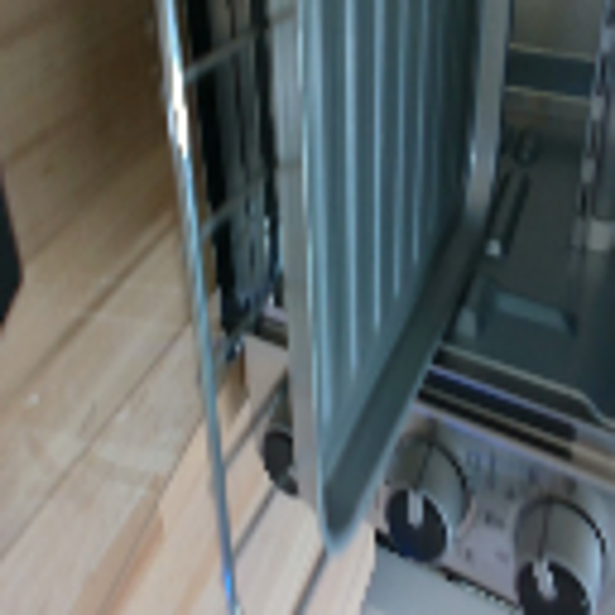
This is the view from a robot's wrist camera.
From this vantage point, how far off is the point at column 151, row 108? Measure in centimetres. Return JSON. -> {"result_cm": 23.2}
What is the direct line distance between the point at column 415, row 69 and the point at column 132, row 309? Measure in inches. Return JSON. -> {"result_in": 5.1}
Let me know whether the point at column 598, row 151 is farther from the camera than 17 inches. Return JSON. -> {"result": false}
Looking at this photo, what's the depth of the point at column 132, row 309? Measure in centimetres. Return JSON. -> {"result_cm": 24.1}
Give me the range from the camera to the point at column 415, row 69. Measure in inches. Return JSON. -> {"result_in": 8.2}
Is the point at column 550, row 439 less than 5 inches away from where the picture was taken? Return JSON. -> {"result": false}
